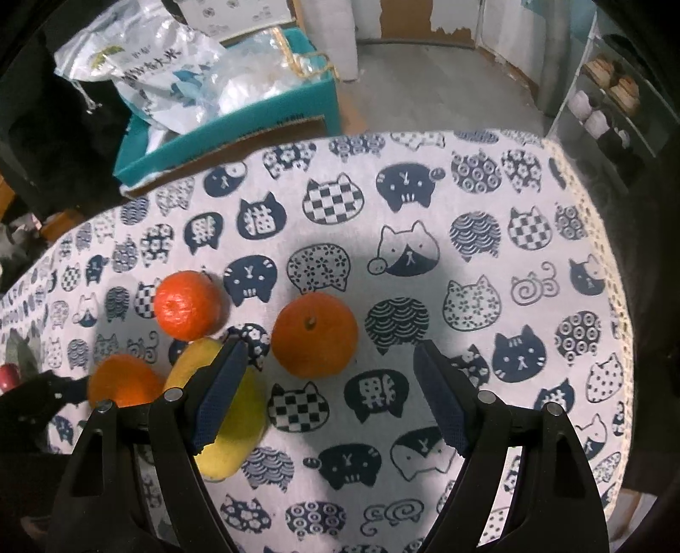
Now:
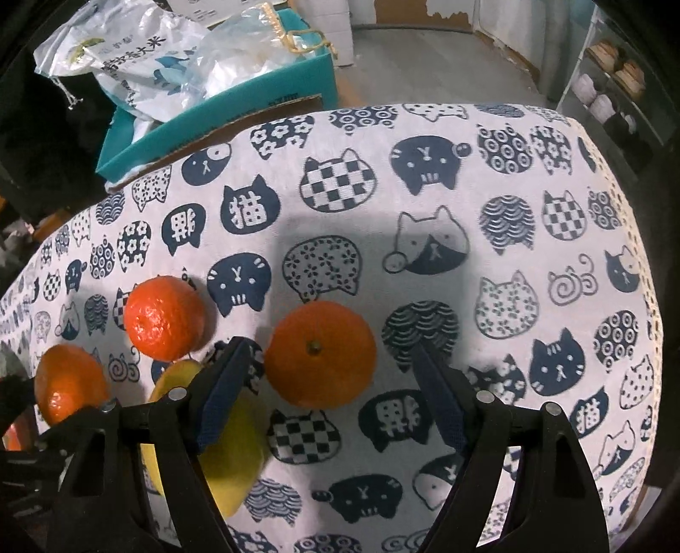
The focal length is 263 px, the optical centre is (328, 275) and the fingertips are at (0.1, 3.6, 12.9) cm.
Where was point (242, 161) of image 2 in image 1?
[256, 179]
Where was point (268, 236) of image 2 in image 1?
[276, 242]
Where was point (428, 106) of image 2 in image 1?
[412, 135]
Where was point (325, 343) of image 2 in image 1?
[318, 328]
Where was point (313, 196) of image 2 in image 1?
[313, 211]
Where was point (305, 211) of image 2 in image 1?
[306, 223]
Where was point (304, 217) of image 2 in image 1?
[306, 228]
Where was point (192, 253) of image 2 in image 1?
[211, 253]
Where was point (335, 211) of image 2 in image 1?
[330, 223]
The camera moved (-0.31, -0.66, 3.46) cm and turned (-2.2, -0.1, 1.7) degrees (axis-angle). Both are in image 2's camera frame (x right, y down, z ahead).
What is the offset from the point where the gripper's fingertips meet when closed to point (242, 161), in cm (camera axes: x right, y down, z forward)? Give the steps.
In image 1: (256, 179)
Lens distortion: too large to triangulate
Estimated depth ≈ 14.3 cm
Right of the camera ≈ -5.2 cm
Down from the camera ≈ -6.9 cm
From the fingertips = (right, down, depth) - fingertips = (-5.2, -6.9, 14.3) - (0.1, 3.6, 12.9) = (-5.3, -10.5, 1.4) cm
If I closed now, would that point be between the fingertips? no
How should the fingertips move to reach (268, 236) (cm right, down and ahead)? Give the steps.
In image 1: (276, 242)
Lens distortion: small
Corrected for the turn = (276, 242) rotated by (2.2, 0.1, -1.7) degrees = (275, 233)
Disparity in x = 275 - 268 = 7 px, too small to triangulate
Estimated depth ≈ 14.5 cm
Right of the camera = (x - centre x) * depth / focal length = (268 - 328) * 14.5 / 263 = -3.3 cm
Down from the camera = (y - centre y) * depth / focal length = (236 - 275) * 14.5 / 263 = -2.2 cm
From the fingertips = (right, down, depth) - fingertips = (-3.3, -2.2, 14.5) - (0.1, 3.6, 12.9) = (-3.4, -5.8, 1.6) cm
If I closed now, would that point be between the fingertips? no
